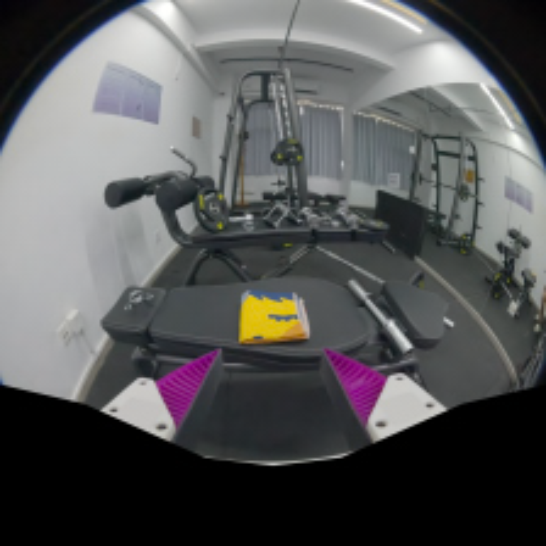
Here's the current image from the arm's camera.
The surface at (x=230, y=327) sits 0.58 meters from the camera.
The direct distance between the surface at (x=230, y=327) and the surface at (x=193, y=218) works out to 2.78 meters.
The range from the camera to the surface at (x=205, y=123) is 2.91 meters.
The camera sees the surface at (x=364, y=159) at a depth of 4.46 meters.
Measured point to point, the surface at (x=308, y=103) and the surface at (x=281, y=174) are 1.97 meters apart.
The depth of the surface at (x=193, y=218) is 2.96 meters.
